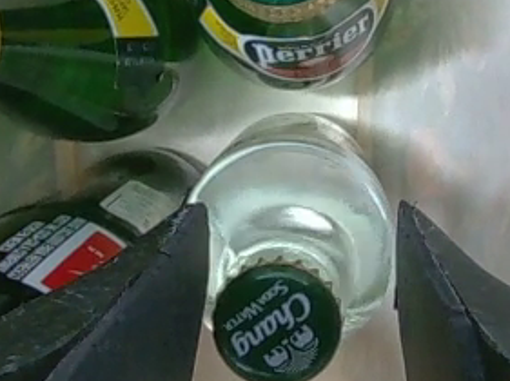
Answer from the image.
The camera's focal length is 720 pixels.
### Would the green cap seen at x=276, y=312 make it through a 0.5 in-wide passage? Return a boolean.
false

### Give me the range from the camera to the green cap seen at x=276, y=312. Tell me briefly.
The distance between the lens and the green cap seen at x=276, y=312 is 148 mm.

